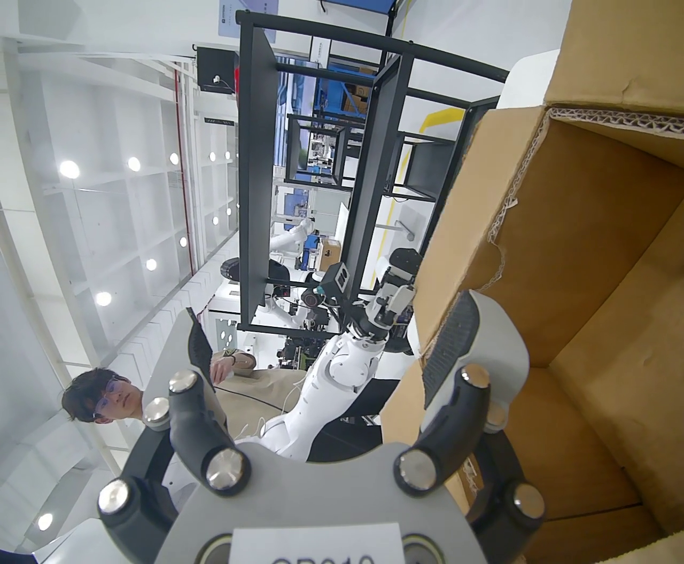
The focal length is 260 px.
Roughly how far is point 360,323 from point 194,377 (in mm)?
371

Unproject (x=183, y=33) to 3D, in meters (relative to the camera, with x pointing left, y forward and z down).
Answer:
(1.699, 2.678, -2.962)

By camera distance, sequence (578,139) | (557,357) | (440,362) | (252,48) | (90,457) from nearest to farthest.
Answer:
1. (440,362)
2. (578,139)
3. (557,357)
4. (252,48)
5. (90,457)

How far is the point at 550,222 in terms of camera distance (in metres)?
0.184

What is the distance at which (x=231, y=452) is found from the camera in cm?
6.0

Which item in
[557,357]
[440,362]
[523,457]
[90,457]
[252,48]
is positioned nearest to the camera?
[440,362]

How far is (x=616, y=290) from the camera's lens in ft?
0.726

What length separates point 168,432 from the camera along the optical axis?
0.079 m

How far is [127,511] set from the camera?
0.063 m

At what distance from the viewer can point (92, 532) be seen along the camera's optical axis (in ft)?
1.266

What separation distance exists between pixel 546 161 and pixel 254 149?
2.057 ft

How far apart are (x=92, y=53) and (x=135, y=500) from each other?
16.013 feet

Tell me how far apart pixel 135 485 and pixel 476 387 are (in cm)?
9.3

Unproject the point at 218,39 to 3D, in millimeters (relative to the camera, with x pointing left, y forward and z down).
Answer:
(1293, 2712, -2886)

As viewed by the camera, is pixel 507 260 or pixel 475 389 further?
pixel 507 260

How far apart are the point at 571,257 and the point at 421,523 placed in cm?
24.4

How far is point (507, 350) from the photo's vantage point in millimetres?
77

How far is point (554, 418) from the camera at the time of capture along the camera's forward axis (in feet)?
0.753

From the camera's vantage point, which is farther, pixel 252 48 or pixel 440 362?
pixel 252 48

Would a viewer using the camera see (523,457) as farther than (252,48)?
No

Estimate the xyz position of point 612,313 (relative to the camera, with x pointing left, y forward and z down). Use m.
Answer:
(-0.264, 0.227, 0.020)

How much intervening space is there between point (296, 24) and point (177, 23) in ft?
12.169

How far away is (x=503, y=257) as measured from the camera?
0.661 ft
